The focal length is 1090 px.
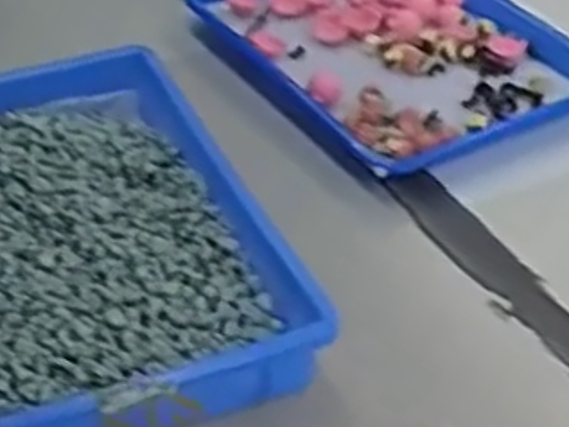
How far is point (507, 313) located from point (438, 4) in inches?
15.70

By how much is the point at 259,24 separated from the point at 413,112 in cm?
20.8

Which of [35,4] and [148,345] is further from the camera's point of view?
[35,4]

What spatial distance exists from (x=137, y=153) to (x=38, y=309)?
0.598ft

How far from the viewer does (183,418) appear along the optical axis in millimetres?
669

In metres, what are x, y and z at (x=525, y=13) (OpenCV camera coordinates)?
(0.218, -0.181, 1.036)

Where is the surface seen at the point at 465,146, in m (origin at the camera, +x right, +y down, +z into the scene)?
(0.142, -0.052, 0.881)

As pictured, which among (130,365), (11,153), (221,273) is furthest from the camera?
(11,153)

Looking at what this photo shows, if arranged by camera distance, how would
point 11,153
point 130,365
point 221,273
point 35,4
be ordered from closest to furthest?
point 130,365
point 221,273
point 11,153
point 35,4

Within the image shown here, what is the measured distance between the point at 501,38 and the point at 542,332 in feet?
1.177

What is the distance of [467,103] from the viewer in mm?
931

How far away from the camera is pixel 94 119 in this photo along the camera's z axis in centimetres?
90.0

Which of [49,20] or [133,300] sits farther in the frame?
[49,20]

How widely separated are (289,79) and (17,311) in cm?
34.5

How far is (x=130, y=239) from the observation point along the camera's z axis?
0.777 metres

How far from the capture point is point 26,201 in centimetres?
82.7

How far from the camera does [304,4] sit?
1060 millimetres

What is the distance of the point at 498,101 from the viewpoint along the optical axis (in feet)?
3.076

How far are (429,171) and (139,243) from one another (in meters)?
0.242

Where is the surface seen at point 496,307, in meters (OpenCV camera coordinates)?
(0.144, 0.065, 0.754)

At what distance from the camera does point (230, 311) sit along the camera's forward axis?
0.716 m

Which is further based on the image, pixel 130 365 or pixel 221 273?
pixel 221 273

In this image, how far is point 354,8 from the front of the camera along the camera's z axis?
3.445 feet
